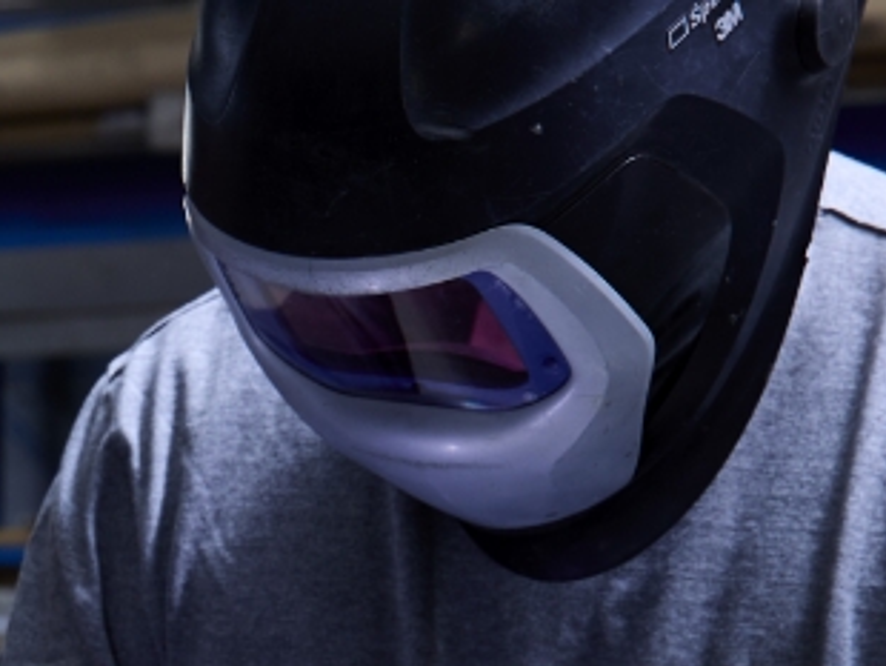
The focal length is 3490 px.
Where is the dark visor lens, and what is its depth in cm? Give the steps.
Pixel: (412, 341)
Endpoints: (244, 312), (567, 364)
Apparent size = sqrt((567 - 244)^2 + (364 - 312)^2) = 327 px
Physical size: about 11.8 cm
Distance from the camera = focal length * physical size / apparent size = 3490 * 11.8 / 327 = 125.9 cm
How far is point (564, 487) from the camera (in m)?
1.305
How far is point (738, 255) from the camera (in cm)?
126.7
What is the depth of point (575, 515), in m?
1.349
